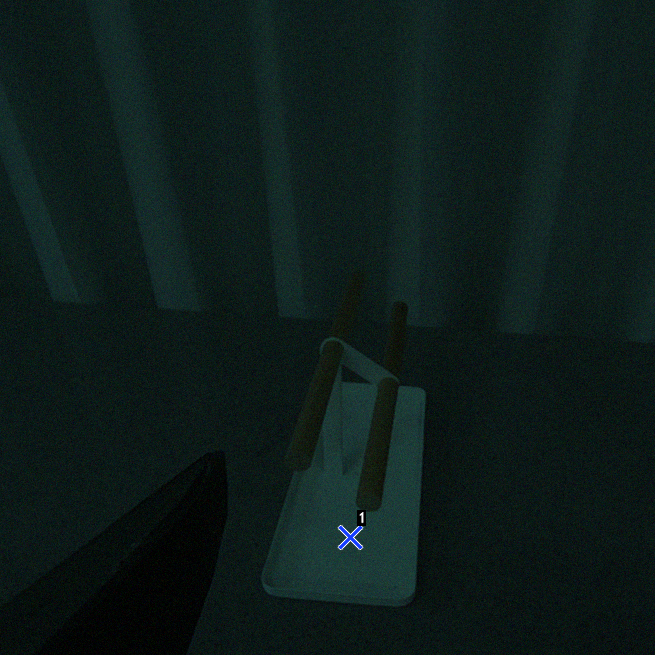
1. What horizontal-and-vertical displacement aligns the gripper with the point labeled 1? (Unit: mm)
Left: 50 mm and down: 265 mm.
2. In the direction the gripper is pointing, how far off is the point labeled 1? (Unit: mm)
About 229 mm.
